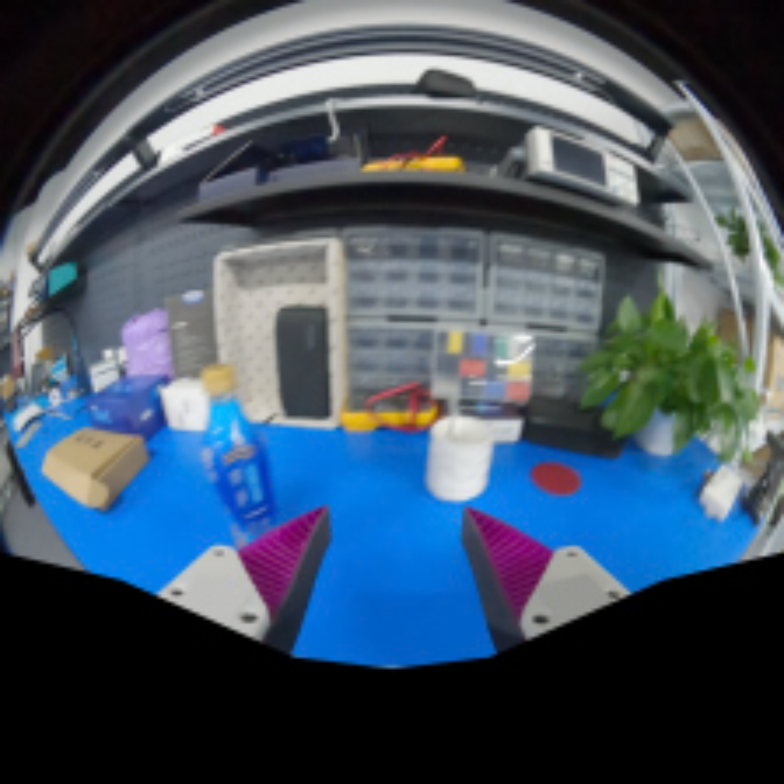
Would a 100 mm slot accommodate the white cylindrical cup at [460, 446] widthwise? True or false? true
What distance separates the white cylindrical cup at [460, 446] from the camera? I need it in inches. Its depth is about 13.9 in.
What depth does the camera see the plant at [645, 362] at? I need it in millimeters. I'd say 396 mm.
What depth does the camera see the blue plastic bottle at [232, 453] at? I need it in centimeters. 25.1 cm, roughly.
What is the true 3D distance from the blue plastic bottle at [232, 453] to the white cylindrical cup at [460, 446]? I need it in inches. Looks like 9.8 in.
